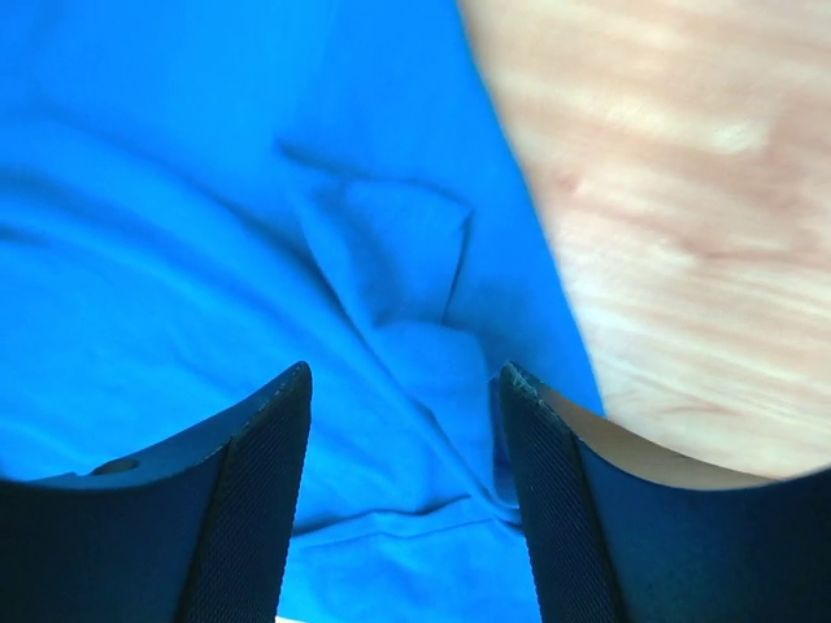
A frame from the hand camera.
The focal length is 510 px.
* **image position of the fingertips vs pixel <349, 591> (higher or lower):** higher
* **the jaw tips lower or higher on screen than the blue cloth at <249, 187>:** lower
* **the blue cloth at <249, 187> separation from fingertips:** 126 millimetres
